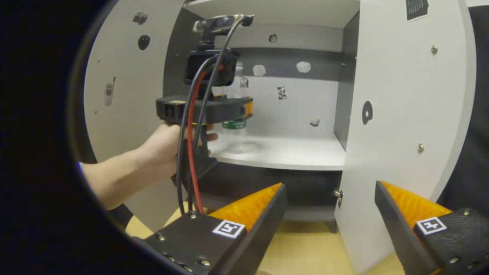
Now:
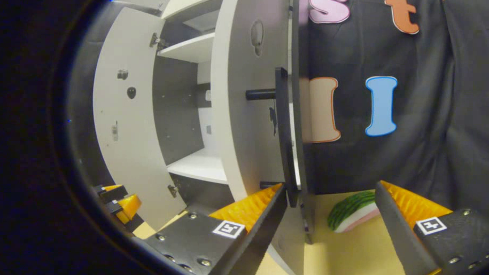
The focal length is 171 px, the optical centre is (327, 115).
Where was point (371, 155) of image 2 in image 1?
hidden
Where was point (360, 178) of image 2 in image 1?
hidden
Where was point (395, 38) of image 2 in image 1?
hidden
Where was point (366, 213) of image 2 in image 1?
hidden
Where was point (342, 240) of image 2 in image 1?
hidden
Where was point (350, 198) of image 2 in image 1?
hidden
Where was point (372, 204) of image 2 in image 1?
hidden
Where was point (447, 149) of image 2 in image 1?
hidden
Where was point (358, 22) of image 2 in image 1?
hidden
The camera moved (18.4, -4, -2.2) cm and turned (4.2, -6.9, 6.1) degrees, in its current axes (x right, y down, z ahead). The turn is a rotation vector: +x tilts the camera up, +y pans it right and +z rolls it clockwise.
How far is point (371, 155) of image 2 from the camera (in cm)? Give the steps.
Same point in image 1: hidden, so can't triangulate
Estimated depth ≈ 75.3 cm
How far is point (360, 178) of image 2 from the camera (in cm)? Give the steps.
Same point in image 1: hidden, so can't triangulate
Estimated depth ≈ 77.4 cm
